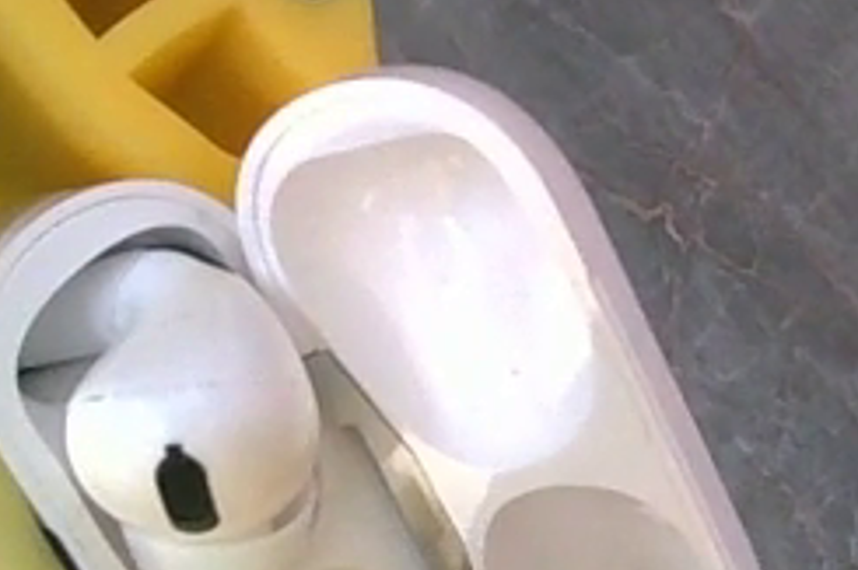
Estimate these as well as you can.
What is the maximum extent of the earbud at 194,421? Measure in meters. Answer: 0.023 meters
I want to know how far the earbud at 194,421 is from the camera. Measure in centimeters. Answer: 8.0 centimeters
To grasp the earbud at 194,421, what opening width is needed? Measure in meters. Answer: 0.015 meters
